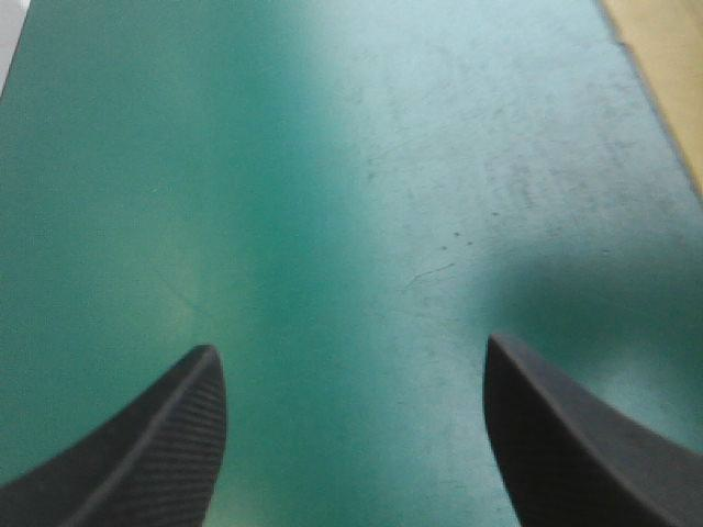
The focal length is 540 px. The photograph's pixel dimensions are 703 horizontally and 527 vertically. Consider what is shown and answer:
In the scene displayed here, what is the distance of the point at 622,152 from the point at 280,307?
25.0 centimetres

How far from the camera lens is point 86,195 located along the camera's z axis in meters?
0.412

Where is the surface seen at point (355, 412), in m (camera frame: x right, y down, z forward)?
(0.005, 0.098, 0.303)

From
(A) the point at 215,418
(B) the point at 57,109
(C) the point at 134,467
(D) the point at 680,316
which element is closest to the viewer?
(C) the point at 134,467

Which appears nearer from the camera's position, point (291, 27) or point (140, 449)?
point (140, 449)

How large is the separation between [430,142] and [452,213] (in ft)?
0.217

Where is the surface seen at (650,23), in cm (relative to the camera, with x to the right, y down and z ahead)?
(23.8, -16.8, 43.1)

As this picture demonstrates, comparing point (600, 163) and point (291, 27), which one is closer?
point (600, 163)

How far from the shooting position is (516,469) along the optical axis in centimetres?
10.2

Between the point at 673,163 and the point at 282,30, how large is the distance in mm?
336

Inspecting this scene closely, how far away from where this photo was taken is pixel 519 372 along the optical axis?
98mm

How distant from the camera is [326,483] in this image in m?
0.286

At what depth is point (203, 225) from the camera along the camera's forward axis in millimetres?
384

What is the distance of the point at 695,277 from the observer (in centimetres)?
31.7

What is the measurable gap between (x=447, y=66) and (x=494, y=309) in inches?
8.49

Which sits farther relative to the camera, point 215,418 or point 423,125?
point 423,125

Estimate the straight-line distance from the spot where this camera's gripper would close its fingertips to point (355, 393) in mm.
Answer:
196

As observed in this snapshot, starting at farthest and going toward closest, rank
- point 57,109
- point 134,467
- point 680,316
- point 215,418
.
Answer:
point 57,109, point 680,316, point 215,418, point 134,467

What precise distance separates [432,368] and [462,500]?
0.222ft

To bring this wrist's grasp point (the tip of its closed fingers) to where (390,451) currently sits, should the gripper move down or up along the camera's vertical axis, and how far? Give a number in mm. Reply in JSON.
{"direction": "down", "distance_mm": 83}

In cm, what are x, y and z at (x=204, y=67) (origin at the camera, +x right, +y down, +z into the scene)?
(-12.5, -14.9, 47.9)

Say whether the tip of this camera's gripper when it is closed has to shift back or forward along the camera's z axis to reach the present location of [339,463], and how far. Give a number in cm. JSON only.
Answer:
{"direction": "forward", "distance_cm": 17.0}

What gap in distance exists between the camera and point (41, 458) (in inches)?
12.29

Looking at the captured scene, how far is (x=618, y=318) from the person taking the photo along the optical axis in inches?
12.20

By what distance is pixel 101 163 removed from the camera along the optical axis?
1.408ft

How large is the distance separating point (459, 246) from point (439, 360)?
0.077 metres

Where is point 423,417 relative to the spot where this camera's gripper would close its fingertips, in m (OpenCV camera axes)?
(0.040, 0.067, 0.176)
